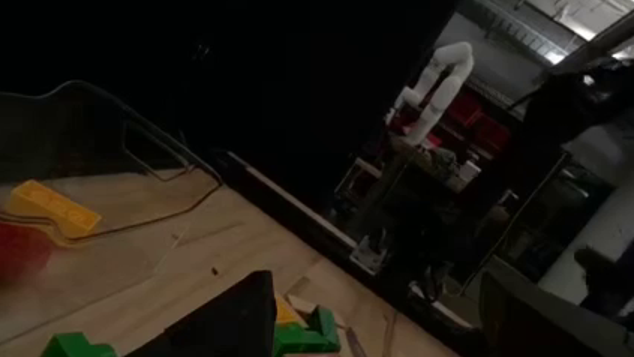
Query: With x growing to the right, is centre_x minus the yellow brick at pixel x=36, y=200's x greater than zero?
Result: yes
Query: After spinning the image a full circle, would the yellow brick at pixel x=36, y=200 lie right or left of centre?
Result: left
